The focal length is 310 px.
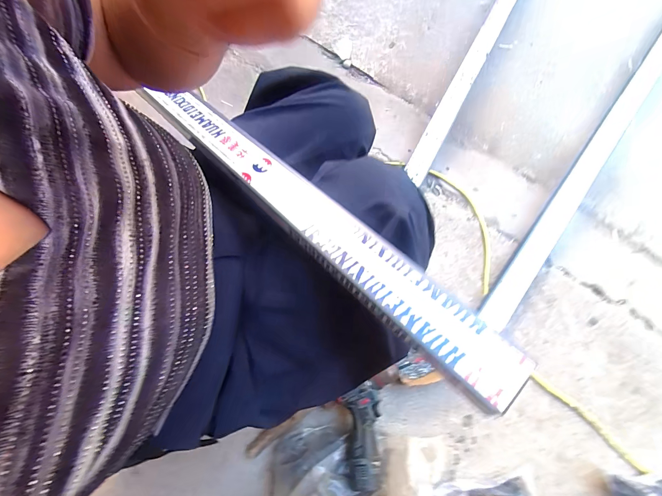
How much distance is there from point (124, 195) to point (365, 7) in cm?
115.5

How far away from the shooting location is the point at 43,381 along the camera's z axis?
156 mm

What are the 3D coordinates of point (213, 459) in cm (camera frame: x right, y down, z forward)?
(-24.9, 45.0, 66.3)

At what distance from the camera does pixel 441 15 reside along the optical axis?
1028mm

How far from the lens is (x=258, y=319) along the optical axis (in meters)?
0.35

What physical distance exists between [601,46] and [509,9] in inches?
15.66

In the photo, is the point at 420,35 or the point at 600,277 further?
the point at 420,35

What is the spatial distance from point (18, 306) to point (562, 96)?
130.8 centimetres

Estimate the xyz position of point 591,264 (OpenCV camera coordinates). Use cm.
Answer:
(66.5, 4.1, 75.8)

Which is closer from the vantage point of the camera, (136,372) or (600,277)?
(136,372)

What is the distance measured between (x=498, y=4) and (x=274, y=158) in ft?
3.67

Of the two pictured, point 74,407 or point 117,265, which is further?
point 117,265

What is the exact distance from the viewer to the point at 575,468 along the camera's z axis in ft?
2.06

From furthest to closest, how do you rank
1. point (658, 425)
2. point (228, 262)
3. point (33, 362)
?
1. point (658, 425)
2. point (228, 262)
3. point (33, 362)

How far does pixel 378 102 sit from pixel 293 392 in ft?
2.84

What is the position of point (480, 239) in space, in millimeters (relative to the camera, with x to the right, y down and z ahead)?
(381, -20, 765)

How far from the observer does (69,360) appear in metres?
0.17

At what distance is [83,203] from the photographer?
182mm

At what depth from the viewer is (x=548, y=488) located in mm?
619

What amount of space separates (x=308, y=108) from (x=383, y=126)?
523mm

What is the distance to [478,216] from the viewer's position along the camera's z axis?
79.2 cm

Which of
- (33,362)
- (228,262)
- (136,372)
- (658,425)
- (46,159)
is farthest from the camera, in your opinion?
(658,425)

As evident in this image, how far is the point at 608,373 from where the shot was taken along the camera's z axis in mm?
667
